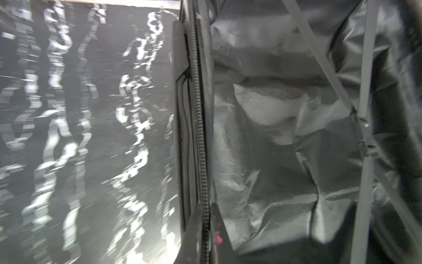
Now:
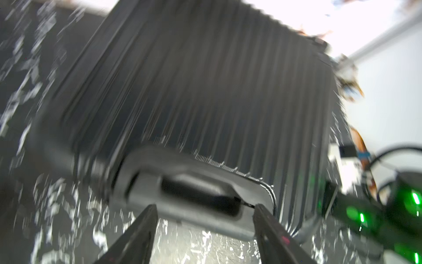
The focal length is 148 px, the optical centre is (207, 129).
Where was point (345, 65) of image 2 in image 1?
out of view
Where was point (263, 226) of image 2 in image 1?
on the gripper
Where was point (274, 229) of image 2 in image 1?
on the gripper
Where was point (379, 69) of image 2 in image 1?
out of view
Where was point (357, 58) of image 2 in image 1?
out of view
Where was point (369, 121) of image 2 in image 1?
out of view
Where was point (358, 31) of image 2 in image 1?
out of view
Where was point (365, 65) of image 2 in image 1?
out of view
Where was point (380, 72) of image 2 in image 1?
out of view
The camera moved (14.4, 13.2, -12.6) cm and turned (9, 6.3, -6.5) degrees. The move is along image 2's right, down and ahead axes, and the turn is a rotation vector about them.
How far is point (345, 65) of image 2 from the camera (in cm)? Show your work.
In image 1: out of view, so can't triangulate
Depth by eye ≈ 62.3 cm
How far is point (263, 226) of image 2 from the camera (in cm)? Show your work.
In image 1: it moves with the camera, so can't triangulate
Depth by eye ≈ 8.0 cm
